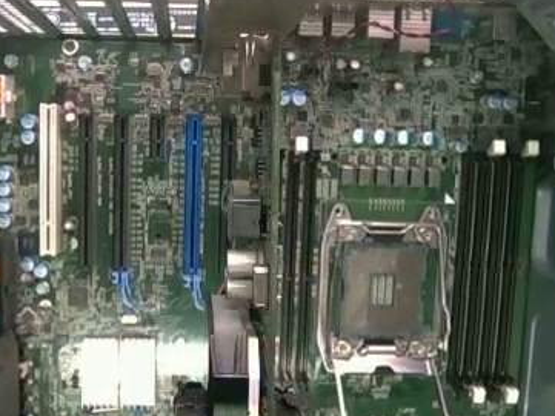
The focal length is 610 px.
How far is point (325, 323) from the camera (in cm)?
36.6
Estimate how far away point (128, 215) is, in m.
0.356
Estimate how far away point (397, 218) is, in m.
0.362
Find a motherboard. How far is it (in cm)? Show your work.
Pixel: (136, 165)
Opposite edges: (2, 234), (525, 243)
Size in pixels = √((525 - 2)² + (243 - 234)²) = 523 px
True size ≈ 31.2 cm
Depth = focal length · true size / size in pixels = 610 · 31.2 / 523 = 36.4 cm
